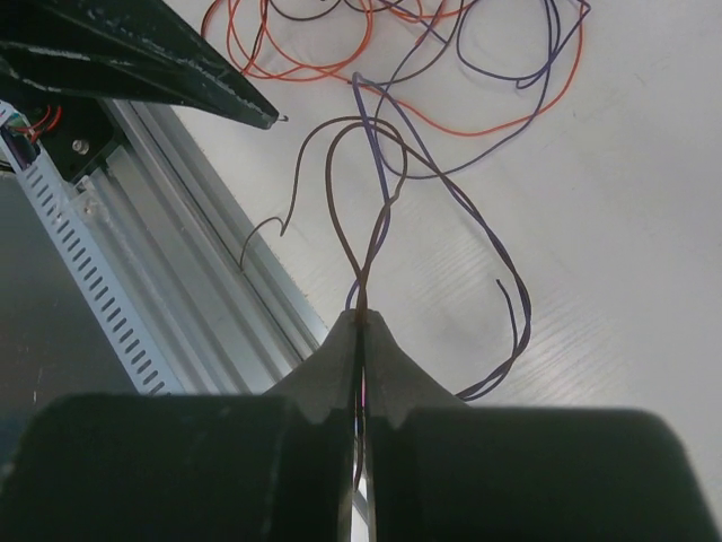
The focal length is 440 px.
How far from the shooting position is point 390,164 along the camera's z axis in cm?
32.2

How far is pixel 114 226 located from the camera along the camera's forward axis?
0.384m

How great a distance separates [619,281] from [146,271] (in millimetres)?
360

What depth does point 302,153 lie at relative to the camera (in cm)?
34.1

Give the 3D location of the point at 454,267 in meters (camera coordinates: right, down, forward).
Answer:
(0.064, -0.007, 0.305)

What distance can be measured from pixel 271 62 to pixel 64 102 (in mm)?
202

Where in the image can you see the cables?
[363, 285]

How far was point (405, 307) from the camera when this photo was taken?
31.3cm

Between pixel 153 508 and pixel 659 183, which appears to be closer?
pixel 153 508

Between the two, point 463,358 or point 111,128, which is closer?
point 463,358

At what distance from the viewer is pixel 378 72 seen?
0.329 meters

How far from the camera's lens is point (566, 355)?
0.283m

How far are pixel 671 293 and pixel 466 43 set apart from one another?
216mm

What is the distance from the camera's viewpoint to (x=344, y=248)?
32.6 cm

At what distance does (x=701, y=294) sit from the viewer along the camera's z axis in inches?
10.44

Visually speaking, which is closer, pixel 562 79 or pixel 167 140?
pixel 562 79

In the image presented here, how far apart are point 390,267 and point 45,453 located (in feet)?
0.953

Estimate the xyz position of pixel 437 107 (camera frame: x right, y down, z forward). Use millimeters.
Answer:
(54, -121, 315)
